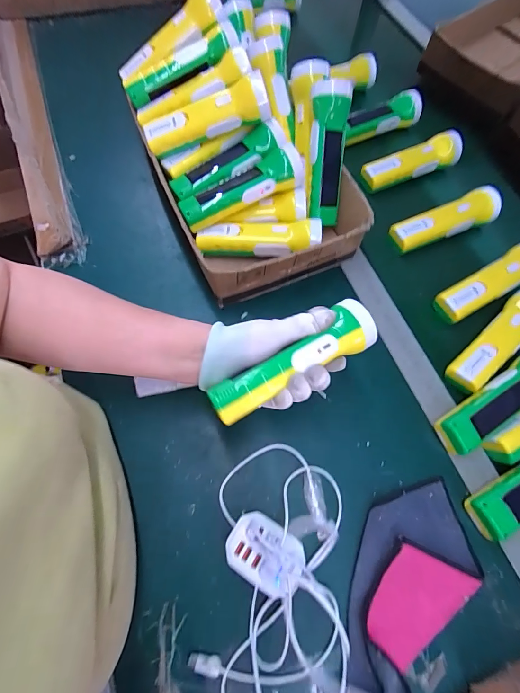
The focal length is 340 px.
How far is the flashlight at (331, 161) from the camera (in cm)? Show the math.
Endpoints: (343, 79), (323, 226)
Physical size ~ 19.9 cm
Apparent size = sqrt((343 - 323)**2 + (226 - 79)**2) = 148 px
Depth = focal length * physical size / apparent size = 340 * 19.9 / 148 = 45.7 cm
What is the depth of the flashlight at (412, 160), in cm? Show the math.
Endpoints: (361, 178), (463, 142)
Physical size ~ 17.8 cm
Apparent size = sqrt((463 - 361)**2 + (178 - 142)**2) = 108 px
Depth = focal length * physical size / apparent size = 340 * 17.8 / 108 = 56.0 cm
